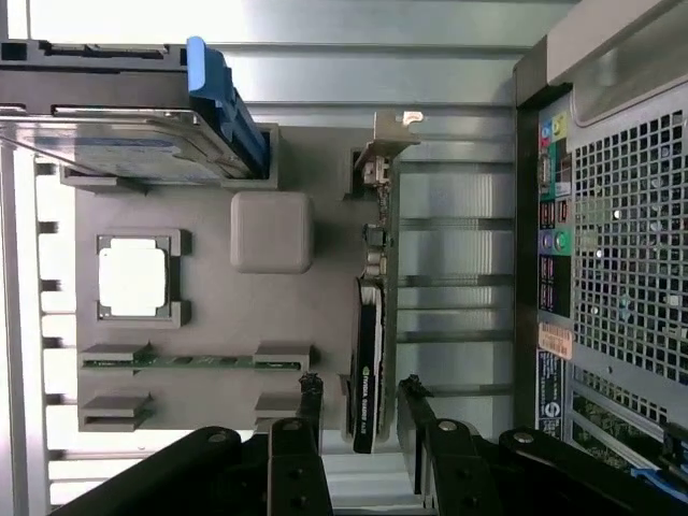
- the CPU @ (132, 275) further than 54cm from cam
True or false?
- false
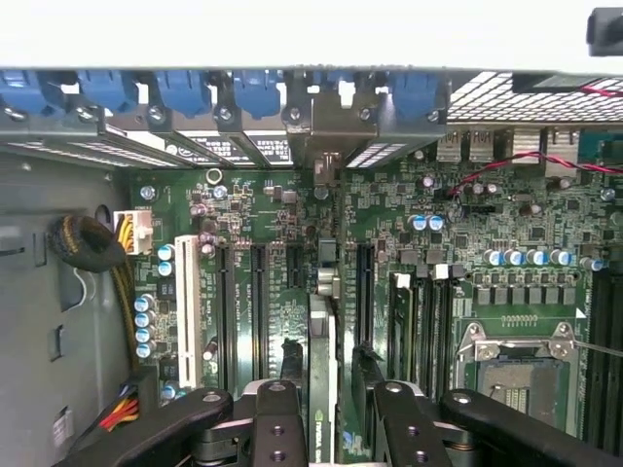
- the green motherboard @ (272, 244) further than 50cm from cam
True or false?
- false
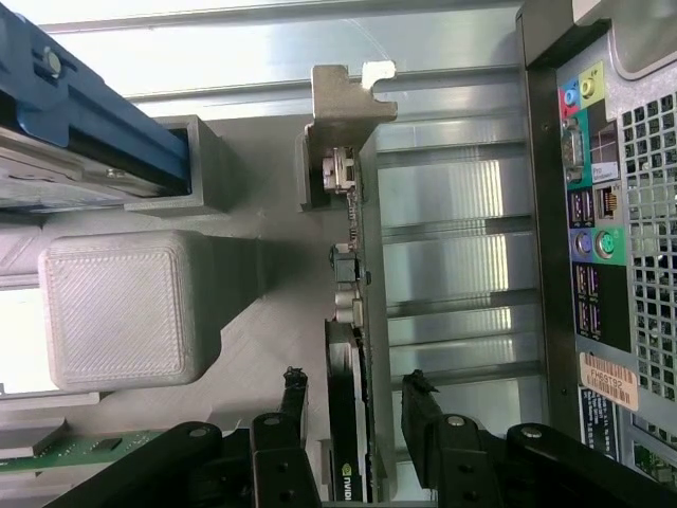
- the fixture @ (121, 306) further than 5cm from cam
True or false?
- true
